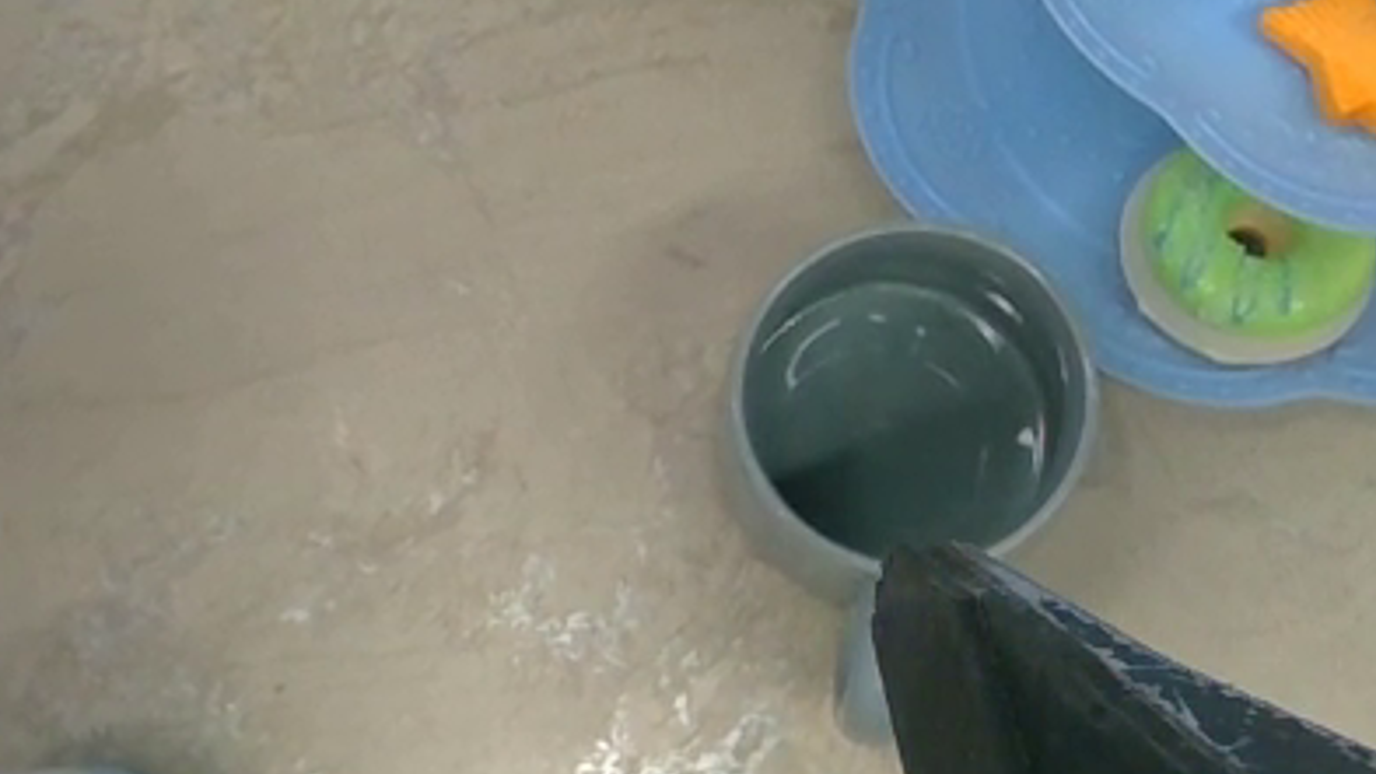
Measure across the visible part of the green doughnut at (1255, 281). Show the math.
True size ≈ 6.7 cm
Edges: (1122, 217), (1350, 325)
Size in pixels = √((1350 − 1122)² + (325 − 217)²) = 252 px
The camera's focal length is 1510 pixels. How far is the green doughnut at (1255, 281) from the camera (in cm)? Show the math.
Distance = focal length × true size / size in pixels = 1510 × 6.7 / 252 = 40.1 cm
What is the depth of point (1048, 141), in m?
0.462
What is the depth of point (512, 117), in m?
0.497
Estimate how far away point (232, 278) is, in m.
0.501
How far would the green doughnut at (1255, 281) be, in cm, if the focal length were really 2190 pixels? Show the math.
Distance = focal length × true size / size in pixels = 2190 × 6.7 / 252 = 58.2 cm
